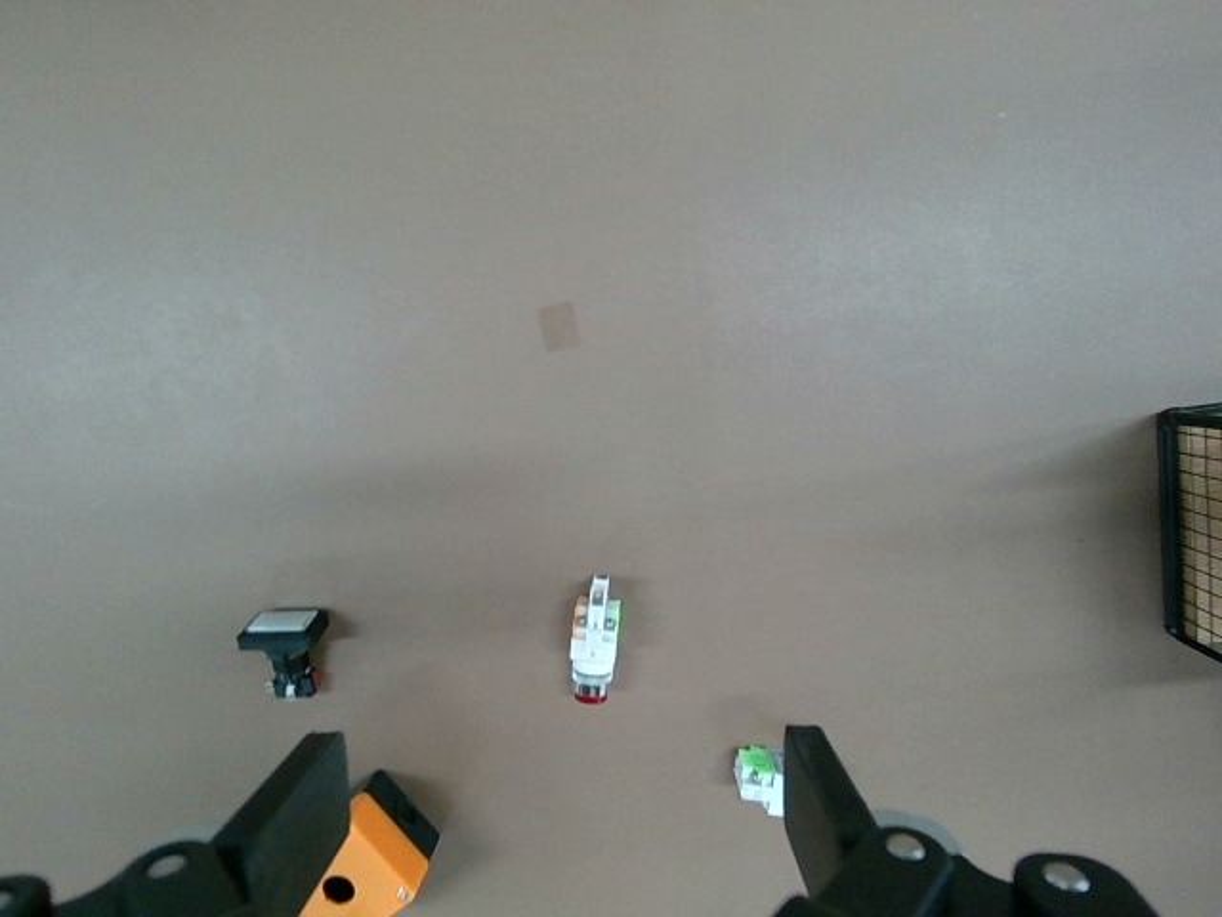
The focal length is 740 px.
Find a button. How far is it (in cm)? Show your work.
Pixel: (596, 644)
Edge pixels: (587, 701), (601, 575)
Size in pixels = sqrt((601 - 587)**2 + (701 - 575)**2) = 127 px
True size ~ 8.4 cm
Depth = focal length * true size / size in pixels = 740 * 8.4 / 127 = 48.9 cm
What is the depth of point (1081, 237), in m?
0.47
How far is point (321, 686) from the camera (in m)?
0.53
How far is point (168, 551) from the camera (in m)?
0.52
